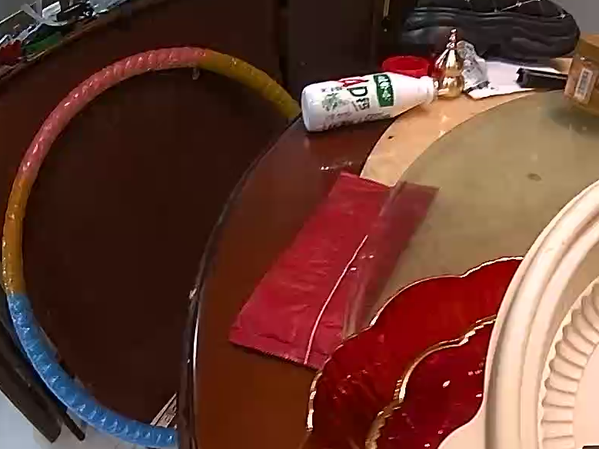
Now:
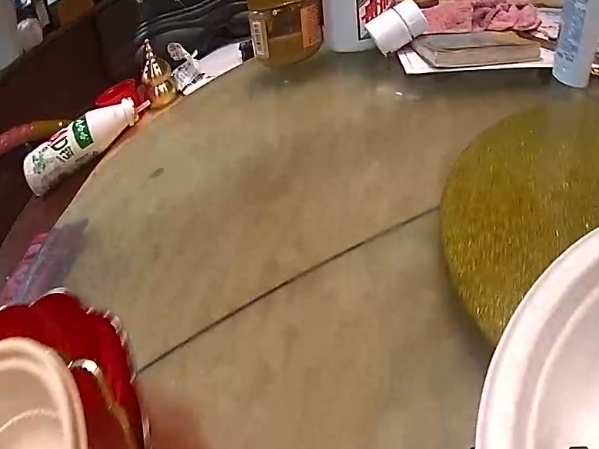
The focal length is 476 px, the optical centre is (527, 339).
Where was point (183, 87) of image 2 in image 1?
[469, 88]
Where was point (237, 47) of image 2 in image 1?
[515, 69]
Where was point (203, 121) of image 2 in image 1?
[521, 135]
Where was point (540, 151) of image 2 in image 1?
out of view
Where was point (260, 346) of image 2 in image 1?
out of view
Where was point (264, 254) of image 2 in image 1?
out of view
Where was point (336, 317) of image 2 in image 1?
out of view
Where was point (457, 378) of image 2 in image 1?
out of view
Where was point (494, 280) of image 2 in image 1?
out of view
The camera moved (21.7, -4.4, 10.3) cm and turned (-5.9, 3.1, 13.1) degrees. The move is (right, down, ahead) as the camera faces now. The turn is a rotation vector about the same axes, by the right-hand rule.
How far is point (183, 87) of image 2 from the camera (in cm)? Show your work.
Same point in image 1: (469, 88)
Lens distortion: too large to triangulate
Depth by eye ≈ 37.3 cm
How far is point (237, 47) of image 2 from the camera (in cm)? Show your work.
Same point in image 1: (515, 69)
Lens distortion: too large to triangulate
Depth by eye ≈ 42.4 cm
